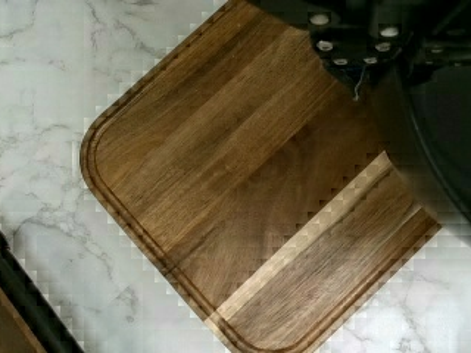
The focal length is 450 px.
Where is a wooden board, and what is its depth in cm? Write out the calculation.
Location: (240, 174)
Opposite edges: (156, 67), (365, 299)
Apparent span = √((365 − 156)² + (299 − 67)²) = 312 px
Physical span ≈ 31.8 cm
Depth = focal length × physical span / apparent span = 450 × 31.8 / 312 = 45.9 cm
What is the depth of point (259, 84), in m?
0.469
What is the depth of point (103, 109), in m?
0.483
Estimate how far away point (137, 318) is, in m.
0.445
